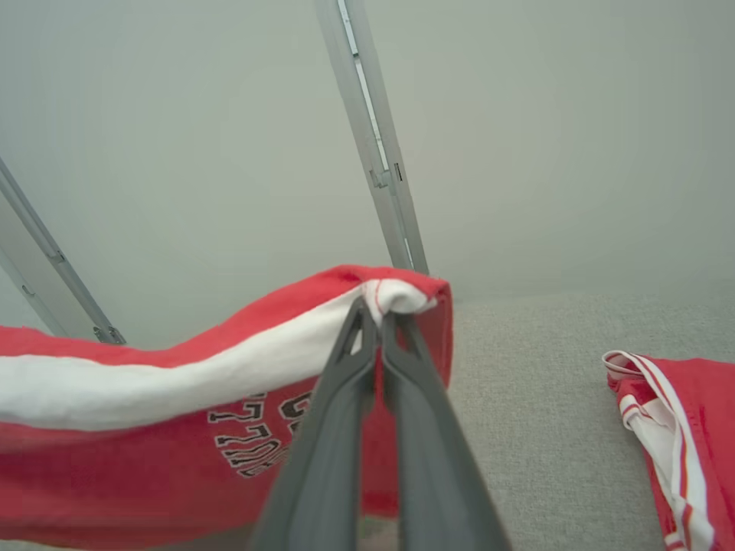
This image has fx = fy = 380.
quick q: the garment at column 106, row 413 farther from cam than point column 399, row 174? No.
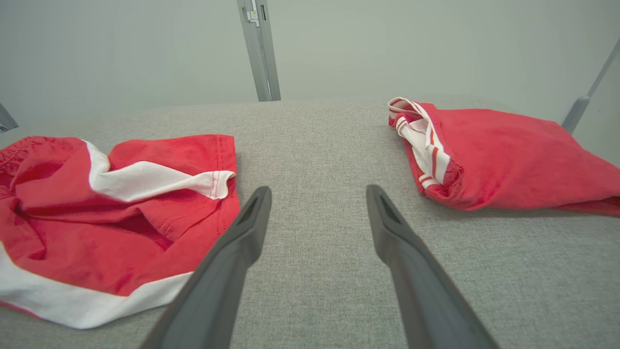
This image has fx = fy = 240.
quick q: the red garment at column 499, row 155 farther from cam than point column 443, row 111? No.
